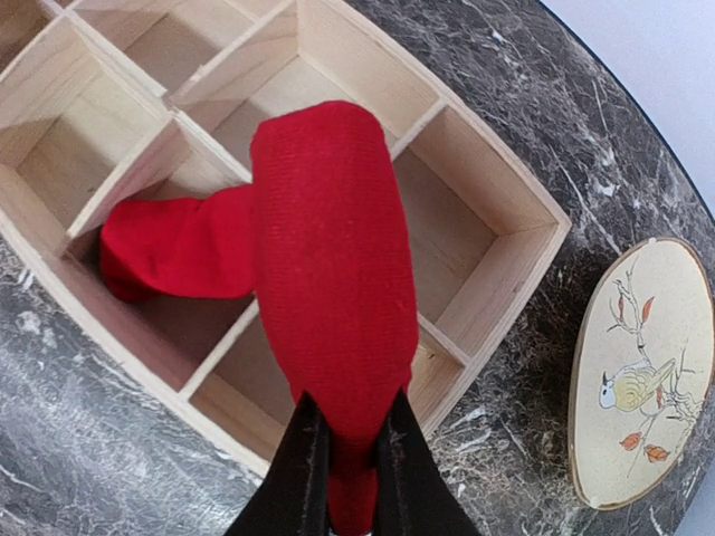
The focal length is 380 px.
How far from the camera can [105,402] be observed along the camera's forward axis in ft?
0.511

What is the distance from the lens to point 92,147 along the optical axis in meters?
0.155

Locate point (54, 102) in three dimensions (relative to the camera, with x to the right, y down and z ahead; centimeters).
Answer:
(-14.5, -8.3, 13.9)

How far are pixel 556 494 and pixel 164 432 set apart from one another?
9.97 inches

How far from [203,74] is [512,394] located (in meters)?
0.226

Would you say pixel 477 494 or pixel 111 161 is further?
pixel 477 494

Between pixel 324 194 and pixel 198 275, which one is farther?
pixel 198 275

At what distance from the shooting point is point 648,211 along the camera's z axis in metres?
0.234

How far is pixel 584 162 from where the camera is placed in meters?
0.219

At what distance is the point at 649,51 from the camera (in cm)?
21.2

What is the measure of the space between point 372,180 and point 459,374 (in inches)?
3.85

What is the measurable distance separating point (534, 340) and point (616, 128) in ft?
0.588

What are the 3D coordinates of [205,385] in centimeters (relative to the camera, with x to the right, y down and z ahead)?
(-5.7, 4.7, 14.3)

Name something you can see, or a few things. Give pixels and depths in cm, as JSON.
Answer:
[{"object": "bird", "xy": [637, 380], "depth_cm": 21.2}]

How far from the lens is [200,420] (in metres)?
0.116

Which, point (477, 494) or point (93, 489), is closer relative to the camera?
point (93, 489)

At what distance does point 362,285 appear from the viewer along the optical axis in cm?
6.6

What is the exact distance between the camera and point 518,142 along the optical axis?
0.681 feet
